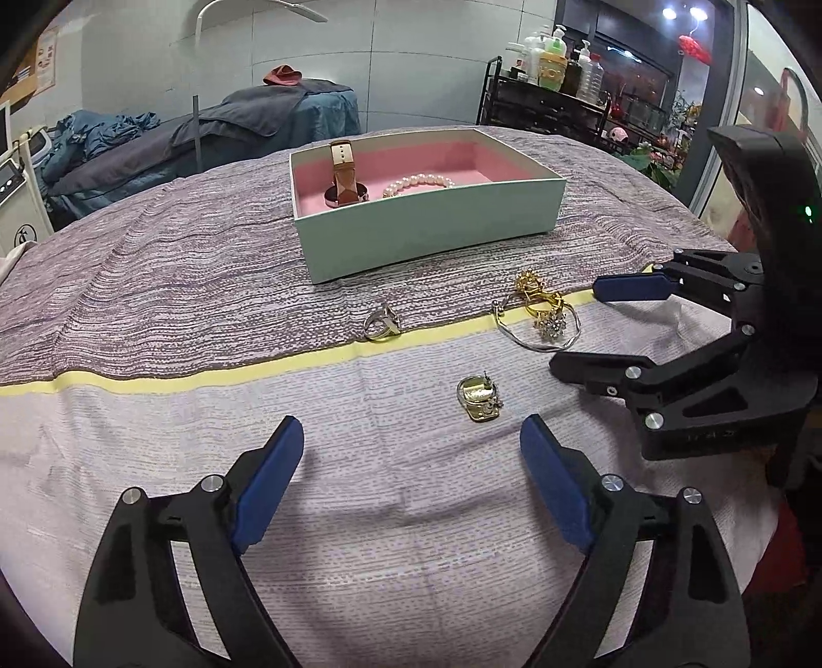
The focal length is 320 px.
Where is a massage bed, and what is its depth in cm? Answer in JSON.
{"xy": [231, 123], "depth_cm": 59.5}
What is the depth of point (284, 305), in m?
0.185
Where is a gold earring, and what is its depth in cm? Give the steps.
Position in the image: (479, 398)
Endpoints: (460, 404), (498, 392)
Size in pixels = sqrt((498 - 460)^2 + (404 - 392)^2) = 40 px
Real size ≈ 1.9 cm
Depth = focal length * real size / size in pixels = 320 * 1.9 / 40 = 15.2 cm
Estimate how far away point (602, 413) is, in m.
0.128
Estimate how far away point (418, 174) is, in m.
0.307
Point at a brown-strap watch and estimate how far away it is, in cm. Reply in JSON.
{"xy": [345, 180], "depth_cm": 23.2}
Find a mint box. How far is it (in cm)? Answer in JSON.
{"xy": [431, 226], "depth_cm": 19.6}
